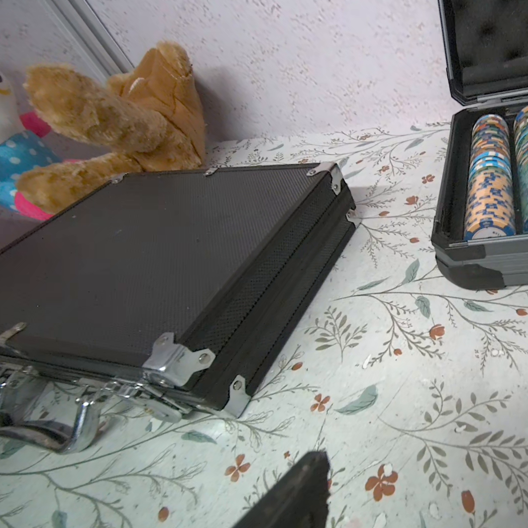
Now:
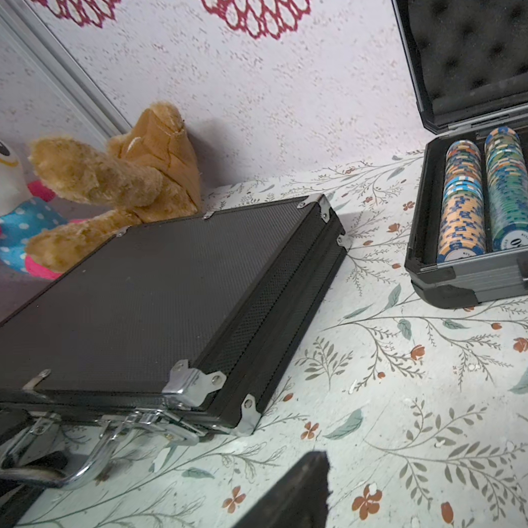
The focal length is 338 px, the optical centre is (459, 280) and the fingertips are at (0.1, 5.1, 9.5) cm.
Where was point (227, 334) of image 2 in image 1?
[220, 309]
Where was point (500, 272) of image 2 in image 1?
out of view
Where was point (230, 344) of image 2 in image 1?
[222, 320]
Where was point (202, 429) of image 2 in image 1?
[186, 407]
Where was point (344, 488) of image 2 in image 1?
[357, 466]
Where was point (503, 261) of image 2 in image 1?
out of view
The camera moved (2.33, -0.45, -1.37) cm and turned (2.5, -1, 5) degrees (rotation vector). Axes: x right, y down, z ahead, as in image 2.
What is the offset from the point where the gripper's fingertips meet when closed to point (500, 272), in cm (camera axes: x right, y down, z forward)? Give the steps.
In image 1: out of view, so can't triangulate
Depth ≈ 23.9 cm
Right of the camera = (x − centre x) × depth / focal length = (500 − 459) × 23.9 / 338 = 2.9 cm
Down from the camera = (y − centre y) × depth / focal length = (272 − 280) × 23.9 / 338 = -0.6 cm
From the fingertips = (right, down, depth) − fingertips = (2.9, -0.6, 23.9) − (0.1, 5.1, 9.5) = (2.8, -5.7, 14.4) cm
If I closed now, would that point be between the fingertips? no
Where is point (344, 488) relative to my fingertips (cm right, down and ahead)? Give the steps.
In image 1: (357, 466)
Lens distortion: small
With the camera's turn undone = (357, 466) rotated by (-2.5, 1, -5) degrees = (378, 493)
Parallax in x = 378 − 344 = 34 px
Pixels from centre = 378 − 459 = -81 px
Depth = (focal length × move right − pixels from centre × move ahead) / parallax = (338 × 2.33 − (-81) × (-1.37)) / 34 = (787.54 − 110.97) / 34 = 676.57 / 34 = 19.9 cm
Right of the camera ≈ -6.8 cm
Down from the camera ≈ 11.4 cm
From the fingertips = (right, down, depth) − fingertips = (-6.8, 11.4, 19.9) − (0.1, 5.1, 9.5) = (-6.9, 6.3, 10.4) cm
If I closed now, would that point be between the fingertips? no
